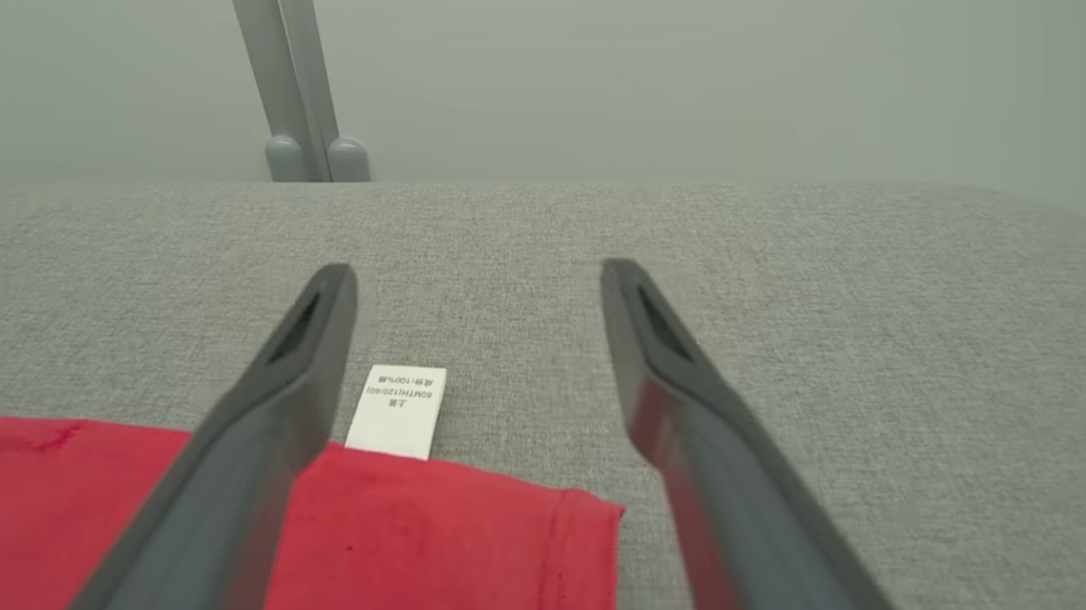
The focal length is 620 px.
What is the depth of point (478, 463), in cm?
19.7
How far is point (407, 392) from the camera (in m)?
0.206
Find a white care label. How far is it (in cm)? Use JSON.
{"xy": [397, 411], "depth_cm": 20.1}
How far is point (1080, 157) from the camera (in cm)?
58.0
